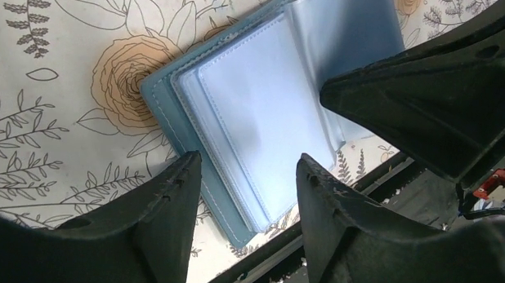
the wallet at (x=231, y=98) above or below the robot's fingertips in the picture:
above
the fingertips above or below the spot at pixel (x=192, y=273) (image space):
above
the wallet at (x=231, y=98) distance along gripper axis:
1in
